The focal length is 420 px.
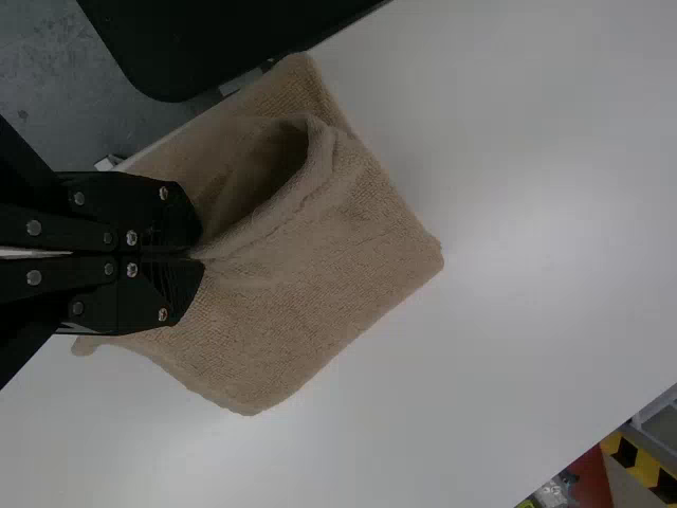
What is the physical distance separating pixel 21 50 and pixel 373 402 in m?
1.046

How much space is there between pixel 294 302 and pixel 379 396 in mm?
160

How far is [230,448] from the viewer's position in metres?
0.371

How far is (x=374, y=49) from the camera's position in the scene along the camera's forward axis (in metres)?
0.293

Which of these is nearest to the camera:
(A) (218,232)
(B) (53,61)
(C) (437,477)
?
(A) (218,232)

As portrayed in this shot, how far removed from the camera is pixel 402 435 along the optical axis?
0.435m

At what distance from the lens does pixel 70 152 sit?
3.204 ft

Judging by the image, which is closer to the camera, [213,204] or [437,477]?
[213,204]

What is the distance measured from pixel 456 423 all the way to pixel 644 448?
81.76 inches

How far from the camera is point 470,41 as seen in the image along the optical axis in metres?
0.315

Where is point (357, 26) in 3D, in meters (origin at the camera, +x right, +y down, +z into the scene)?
(0.009, -0.155, 0.285)

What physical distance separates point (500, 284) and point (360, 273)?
16.9 cm

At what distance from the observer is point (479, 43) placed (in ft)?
1.044

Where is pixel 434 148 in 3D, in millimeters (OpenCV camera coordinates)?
(73, -83, 337)

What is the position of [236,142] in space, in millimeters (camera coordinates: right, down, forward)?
(-68, -70, 264)

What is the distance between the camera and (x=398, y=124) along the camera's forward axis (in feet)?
1.045

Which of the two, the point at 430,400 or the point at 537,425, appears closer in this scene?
the point at 430,400

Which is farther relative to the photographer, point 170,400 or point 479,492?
point 479,492

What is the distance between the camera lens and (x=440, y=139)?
1.100 feet

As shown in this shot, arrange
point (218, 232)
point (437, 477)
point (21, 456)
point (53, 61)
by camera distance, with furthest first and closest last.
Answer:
point (53, 61), point (437, 477), point (21, 456), point (218, 232)

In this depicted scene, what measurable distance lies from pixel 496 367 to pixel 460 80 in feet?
0.972

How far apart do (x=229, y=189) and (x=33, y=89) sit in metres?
0.959

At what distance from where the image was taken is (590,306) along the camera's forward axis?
463 mm
